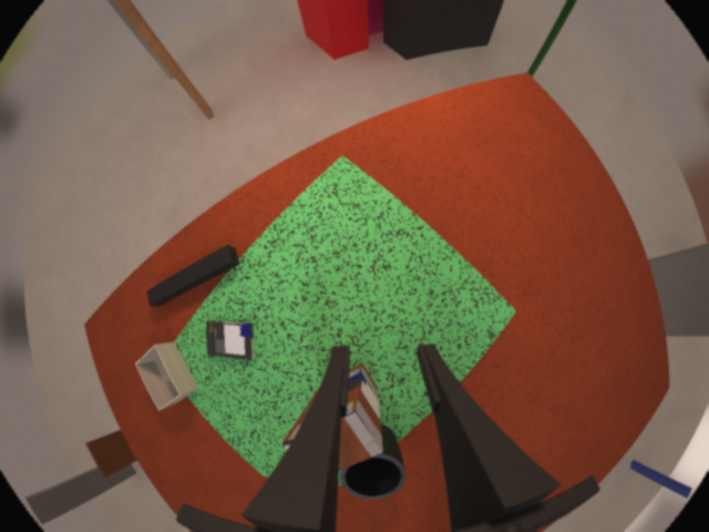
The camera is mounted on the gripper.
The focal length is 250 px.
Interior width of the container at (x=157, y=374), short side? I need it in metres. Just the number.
0.056
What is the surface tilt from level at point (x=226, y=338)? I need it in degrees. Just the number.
0
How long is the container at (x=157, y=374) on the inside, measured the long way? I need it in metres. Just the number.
0.067
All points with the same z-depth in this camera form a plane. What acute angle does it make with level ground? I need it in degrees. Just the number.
10
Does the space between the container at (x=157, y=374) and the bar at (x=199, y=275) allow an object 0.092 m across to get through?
no
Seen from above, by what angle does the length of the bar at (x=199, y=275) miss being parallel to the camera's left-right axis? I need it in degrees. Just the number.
23
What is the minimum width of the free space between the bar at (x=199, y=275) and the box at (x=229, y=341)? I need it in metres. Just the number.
0.048
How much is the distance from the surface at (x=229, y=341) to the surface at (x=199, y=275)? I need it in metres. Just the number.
0.087
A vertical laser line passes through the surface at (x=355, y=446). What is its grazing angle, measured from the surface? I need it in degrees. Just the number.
90
